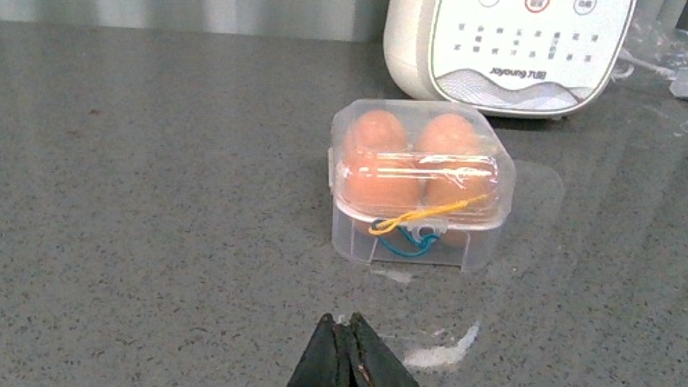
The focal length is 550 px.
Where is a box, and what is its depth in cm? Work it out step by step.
Position in the image: (420, 172)
Endpoints: (330, 175), (513, 190)
Apparent size = √((513 − 330)² + (190 − 175)²) = 184 px
Physical size ≈ 10.0 cm
Depth = focal length × physical size ÷ apparent size = 550 × 10.0 ÷ 184 = 29.9 cm
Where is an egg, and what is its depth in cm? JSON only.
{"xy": [377, 133], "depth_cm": 32.7}
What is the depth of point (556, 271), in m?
0.32
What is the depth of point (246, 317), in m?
0.27
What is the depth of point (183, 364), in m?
0.25
